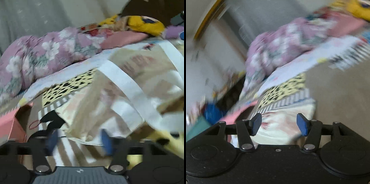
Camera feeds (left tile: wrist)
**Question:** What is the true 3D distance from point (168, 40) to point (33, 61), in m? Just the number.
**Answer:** 1.11

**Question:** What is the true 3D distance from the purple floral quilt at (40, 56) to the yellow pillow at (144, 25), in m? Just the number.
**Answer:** 0.97

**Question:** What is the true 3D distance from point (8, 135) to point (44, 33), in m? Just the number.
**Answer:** 1.78

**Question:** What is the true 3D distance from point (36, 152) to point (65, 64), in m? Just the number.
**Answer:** 1.06

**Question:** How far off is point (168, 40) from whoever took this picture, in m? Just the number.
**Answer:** 0.75

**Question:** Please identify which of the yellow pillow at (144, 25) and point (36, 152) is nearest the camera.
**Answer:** point (36, 152)

